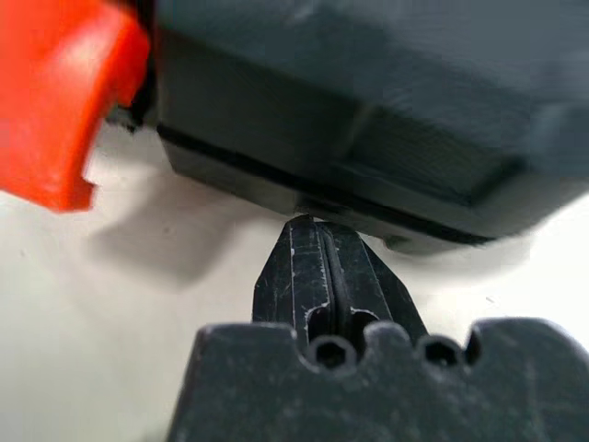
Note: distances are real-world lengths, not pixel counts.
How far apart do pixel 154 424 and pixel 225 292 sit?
0.036m

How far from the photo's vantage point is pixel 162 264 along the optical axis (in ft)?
0.330

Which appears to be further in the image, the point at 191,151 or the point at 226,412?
the point at 191,151

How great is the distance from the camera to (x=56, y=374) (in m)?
0.089

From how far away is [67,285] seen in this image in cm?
9.5

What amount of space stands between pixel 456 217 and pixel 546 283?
0.213ft

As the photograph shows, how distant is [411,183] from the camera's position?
0.220 feet

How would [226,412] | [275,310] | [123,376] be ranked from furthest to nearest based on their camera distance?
[123,376] → [275,310] → [226,412]

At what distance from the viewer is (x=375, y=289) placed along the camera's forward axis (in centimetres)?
6.6

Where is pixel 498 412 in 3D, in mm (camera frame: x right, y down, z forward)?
(25, 23, 43)

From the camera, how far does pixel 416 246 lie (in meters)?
0.096

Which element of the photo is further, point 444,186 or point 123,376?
point 123,376

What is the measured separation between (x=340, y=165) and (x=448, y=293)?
62 mm

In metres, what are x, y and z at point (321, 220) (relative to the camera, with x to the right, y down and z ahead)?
(0.008, 0.000, 0.089)

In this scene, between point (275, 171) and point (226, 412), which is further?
point (275, 171)

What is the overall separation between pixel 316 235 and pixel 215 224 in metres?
0.038

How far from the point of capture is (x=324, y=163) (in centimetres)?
6.9

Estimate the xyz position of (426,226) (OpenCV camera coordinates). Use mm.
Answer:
(30, 1, 79)

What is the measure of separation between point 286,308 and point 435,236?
0.128 feet

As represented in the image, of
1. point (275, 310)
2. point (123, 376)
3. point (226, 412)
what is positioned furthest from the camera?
point (123, 376)

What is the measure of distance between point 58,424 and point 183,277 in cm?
4.4

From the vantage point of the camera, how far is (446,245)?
0.282ft

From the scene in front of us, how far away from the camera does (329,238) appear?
0.079 m
